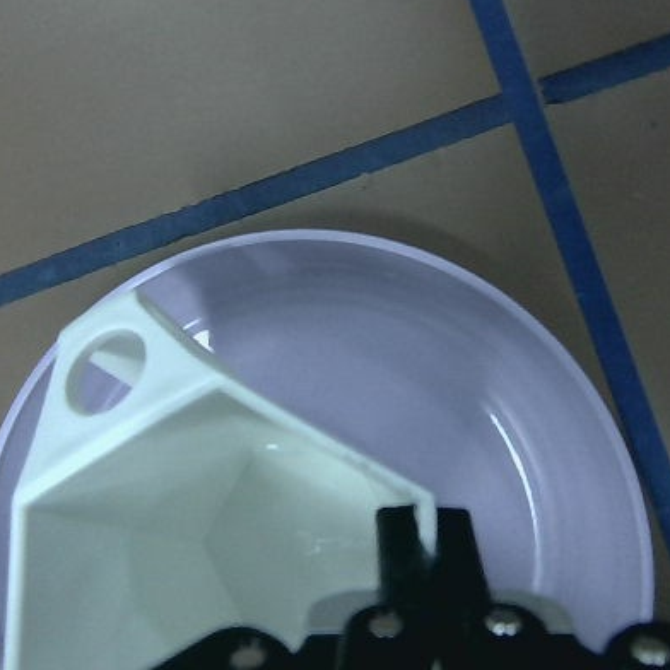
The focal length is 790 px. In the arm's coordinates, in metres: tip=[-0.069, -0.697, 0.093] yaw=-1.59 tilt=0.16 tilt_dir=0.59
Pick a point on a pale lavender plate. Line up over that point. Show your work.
Pale lavender plate: at (503, 397)
Where the gripper would land: (436, 454)
Offset right in the picture ≈ 0.021 m
Offset up in the picture ≈ 0.018 m
Picture right, in the arm's axes = (cos(yaw), sin(yaw)) = (cos(-1.59), sin(-1.59)) = (-0.019, -1.000)
Picture up, in the arm's axes = (-sin(yaw), cos(yaw)) = (1.000, -0.019)
Move = offset right × picture right + offset up × picture up = 0.021 × (-0.019, -1.000) + 0.018 × (1.000, -0.019) = (0.018, -0.021) m
New position = tip + move = (-0.069, -0.697) + (0.018, -0.021) = (-0.051, -0.718) m
Distance to move = √(0.018² + (-0.021)²) = 0.028 m
Lined up before moving (within 0.02 m)? 0.028 ≥ 0.02, so no
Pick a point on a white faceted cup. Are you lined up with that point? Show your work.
White faceted cup: at (178, 534)
Where the gripper would land: (436, 454)
Offset right in the picture ≈ -0.066 m
Offset up in the picture ≈ -0.011 m
Picture right, in the arm's axes = (cos(yaw), sin(yaw)) = (cos(-1.59), sin(-1.59)) = (-0.019, -1.000)
Picture up, in the arm's axes = (-sin(yaw), cos(yaw)) = (1.000, -0.019)
Move = offset right × picture right + offset up × picture up = -0.066 × (-0.019, -1.000) + (-0.011) × (1.000, -0.019) = (-0.010, 0.066) m
New position = tip + move = (-0.069, -0.697) + (-0.010, 0.066) = (-0.079, -0.631) m
Distance to move = √((-0.010)² + 0.066²) = 0.067 m
Lined up (within 0.02 m)? 0.067 ≥ 0.02, so no
